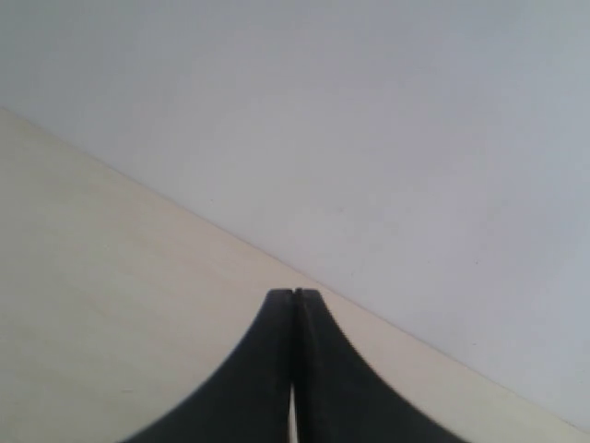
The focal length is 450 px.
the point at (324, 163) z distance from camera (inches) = 26
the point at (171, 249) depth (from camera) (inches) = 22
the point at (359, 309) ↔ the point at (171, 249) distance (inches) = 13
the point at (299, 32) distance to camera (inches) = 23
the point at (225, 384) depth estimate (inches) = 3
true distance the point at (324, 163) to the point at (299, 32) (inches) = 7
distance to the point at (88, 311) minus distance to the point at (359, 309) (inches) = -13
